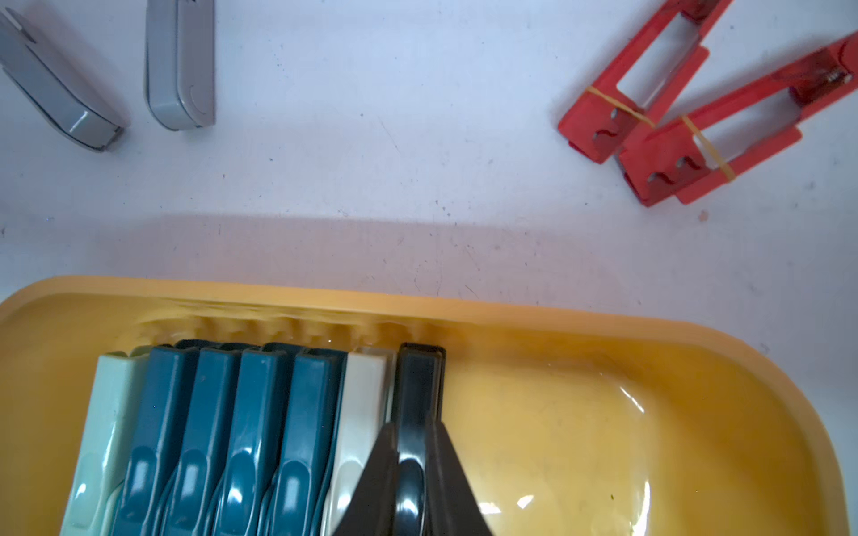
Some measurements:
**Question:** The yellow storage box at (650, 335) left of the gripper? Yes or no?
**Answer:** no

**Question:** Along the gripper's pointing direction, would the glossy black pliers at (418, 370) lie beyond a 1.1 inches advance? Yes or no?
**Answer:** yes

**Question:** Tell me the sideways distance I'd have to cover to line up with the glossy black pliers at (418, 370). (Unit: inches) Answer in a sentence.
**Answer:** For the fingers to line up with the glossy black pliers at (418, 370), the hand should shift 0.2 inches left.

